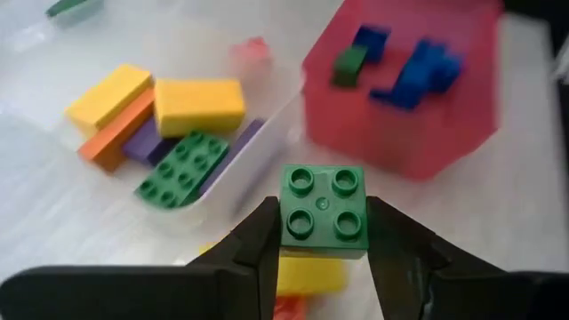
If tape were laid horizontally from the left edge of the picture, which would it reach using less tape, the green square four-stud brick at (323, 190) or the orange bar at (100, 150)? The orange bar
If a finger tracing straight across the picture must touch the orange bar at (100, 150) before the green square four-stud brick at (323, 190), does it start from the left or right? Left
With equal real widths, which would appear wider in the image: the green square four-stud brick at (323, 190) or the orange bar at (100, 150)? The green square four-stud brick
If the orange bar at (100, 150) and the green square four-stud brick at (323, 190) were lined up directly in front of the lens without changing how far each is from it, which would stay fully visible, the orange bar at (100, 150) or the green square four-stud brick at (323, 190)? The green square four-stud brick
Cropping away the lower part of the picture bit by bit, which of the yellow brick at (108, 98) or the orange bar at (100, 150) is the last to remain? The yellow brick
